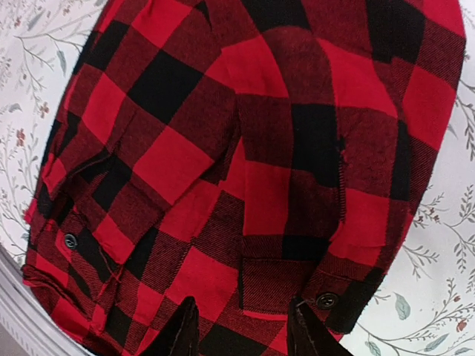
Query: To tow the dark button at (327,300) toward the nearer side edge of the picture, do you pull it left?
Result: No.
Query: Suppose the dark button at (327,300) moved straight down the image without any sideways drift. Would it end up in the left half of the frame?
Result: No.
